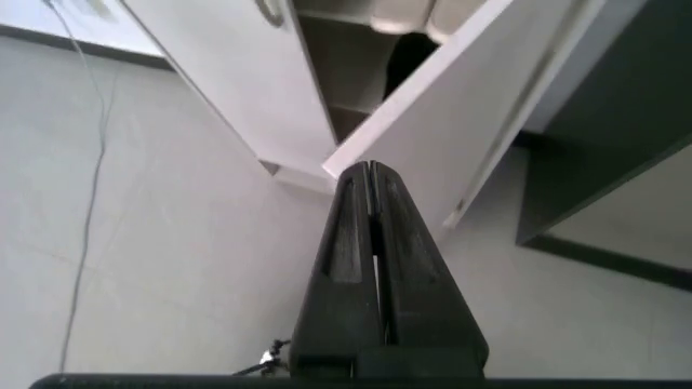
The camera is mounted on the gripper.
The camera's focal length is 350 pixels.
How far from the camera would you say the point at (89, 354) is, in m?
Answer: Looks like 1.05m.
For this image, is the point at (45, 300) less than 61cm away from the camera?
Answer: No.
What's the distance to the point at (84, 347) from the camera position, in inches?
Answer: The depth is 42in.
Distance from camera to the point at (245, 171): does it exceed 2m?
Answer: No.
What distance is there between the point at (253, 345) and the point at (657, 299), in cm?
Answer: It's about 102cm.
